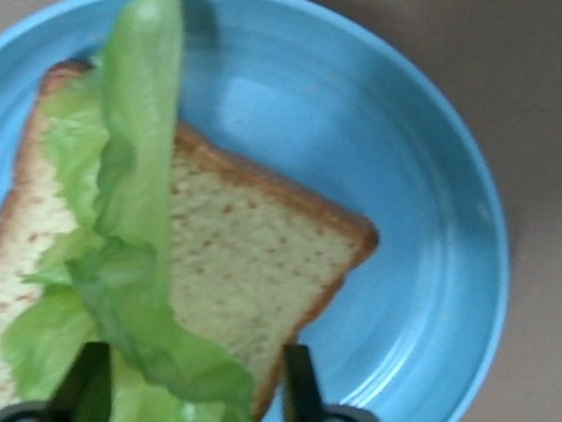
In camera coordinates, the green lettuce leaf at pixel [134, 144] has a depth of 143 millimetres.
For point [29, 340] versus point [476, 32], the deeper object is point [476, 32].
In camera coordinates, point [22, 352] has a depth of 154 millimetres.
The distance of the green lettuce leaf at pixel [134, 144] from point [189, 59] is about 45 millimetres.
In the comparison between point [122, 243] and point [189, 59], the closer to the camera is point [122, 243].
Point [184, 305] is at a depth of 191 millimetres.
